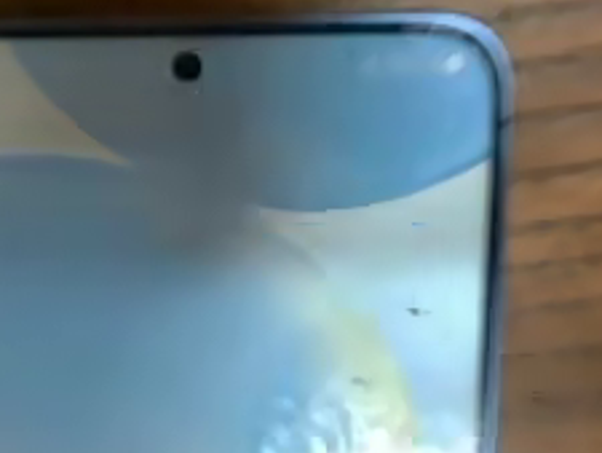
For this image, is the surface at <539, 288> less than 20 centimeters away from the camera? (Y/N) Y
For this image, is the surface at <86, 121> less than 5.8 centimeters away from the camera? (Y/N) N
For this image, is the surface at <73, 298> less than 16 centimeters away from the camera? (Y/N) Y
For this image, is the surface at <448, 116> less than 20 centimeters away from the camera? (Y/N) Y
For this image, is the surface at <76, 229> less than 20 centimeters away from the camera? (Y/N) Y
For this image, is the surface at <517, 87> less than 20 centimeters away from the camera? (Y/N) Y
